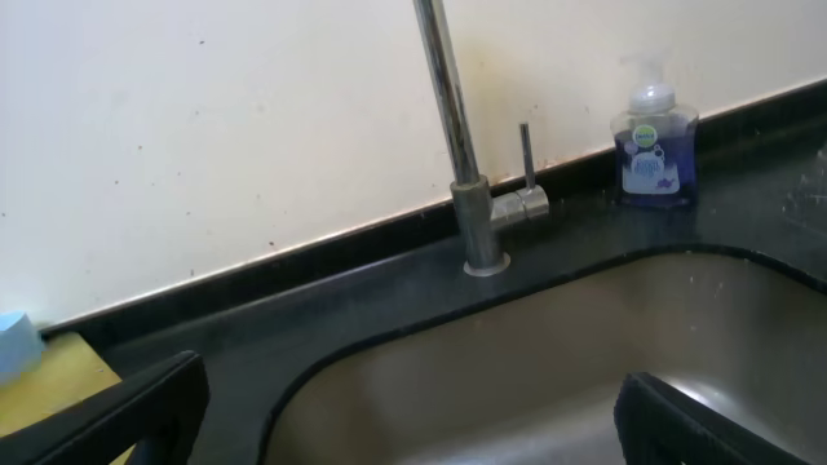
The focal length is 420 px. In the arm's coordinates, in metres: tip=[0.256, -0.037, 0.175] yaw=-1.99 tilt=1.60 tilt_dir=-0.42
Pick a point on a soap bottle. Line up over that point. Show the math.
Soap bottle: at (655, 146)
Where the gripper would land: below the picture
Error right in the picture ≈ 0.209 m
Error up in the picture ≈ 0.339 m
Picture right, in the arm's axes = (cos(yaw), sin(yaw)) = (cos(-1.99), sin(-1.99)) = (-0.407, -0.913)
Picture up, in the arm's axes = (-sin(yaw), cos(yaw)) = (0.913, -0.407)
Move = error right * picture right + error up * picture up = 0.209 * (-0.407, -0.913) + 0.339 * (0.913, -0.407) = (0.224, -0.329) m
New position = tip + move = (0.256, -0.037) + (0.224, -0.329) = (0.480, -0.366) m
Length of the move = sqrt(0.224^2 + (-0.329)^2) = 0.398 m
Lined up already (within 0.02 m)? 0.398 >= 0.02, so no
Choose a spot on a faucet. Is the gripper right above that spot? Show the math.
Faucet: at (467, 168)
Where the gripper would land: below the picture
Error right in the picture ≈ 0.027 m
Error up in the picture ≈ 0.295 m
Picture right, in the arm's axes = (cos(yaw), sin(yaw)) = (cos(-1.99), sin(-1.99)) = (-0.407, -0.913)
Picture up, in the arm's axes = (-sin(yaw), cos(yaw)) = (0.913, -0.407)
Move = error right * picture right + error up * picture up = 0.027 * (-0.407, -0.913) + 0.295 * (0.913, -0.407) = (0.258, -0.145) m
New position = tip + move = (0.256, -0.037) + (0.258, -0.145) = (0.514, -0.182) m
Length of the move = sqrt(0.258^2 + (-0.145)^2) = 0.296 m
Lined up (within 0.02 m)? 0.296 >= 0.02, so no
